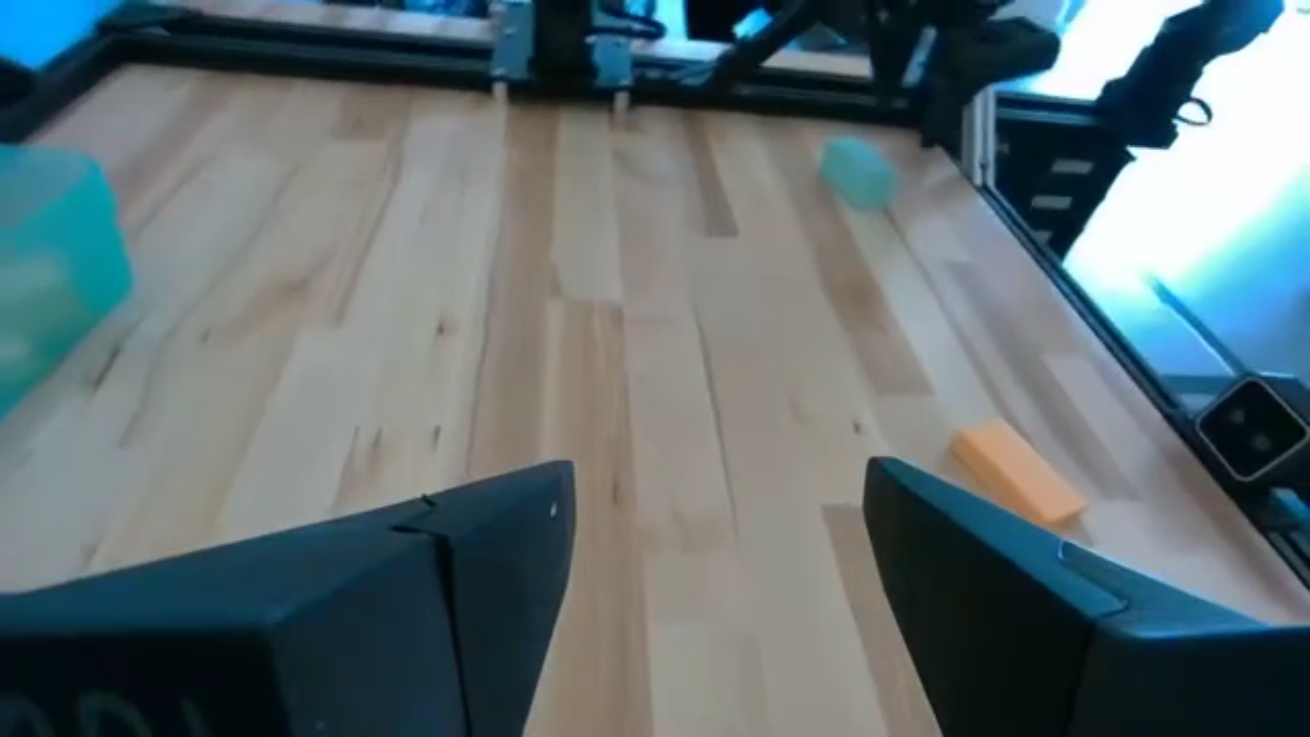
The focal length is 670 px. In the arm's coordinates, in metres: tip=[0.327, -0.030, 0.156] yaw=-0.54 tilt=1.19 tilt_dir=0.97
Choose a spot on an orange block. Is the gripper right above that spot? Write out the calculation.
Orange block: pixel (1014, 471)
Where the gripper would land: below the picture
Gap right in the picture ≈ 0.188 m
Gap up in the picture ≈ 0.146 m
Picture right, in the arm's axes = (cos(yaw), sin(yaw)) = (cos(-0.54), sin(-0.54)) = (0.858, -0.514)
Picture up, in the arm's axes = (-sin(yaw), cos(yaw)) = (0.514, 0.858)
Move = gap right × picture right + gap up × picture up = 0.188 × (0.858, -0.514) + 0.146 × (0.514, 0.858) = (0.236, 0.029) m
Target = tip + move = (0.327, -0.030) + (0.236, 0.029) = (0.563, -0.001) m
Length of the move = √(0.236² + 0.029²) = 0.238 m
Lined up (within 0.02 m)? 0.238 ≥ 0.02, so no
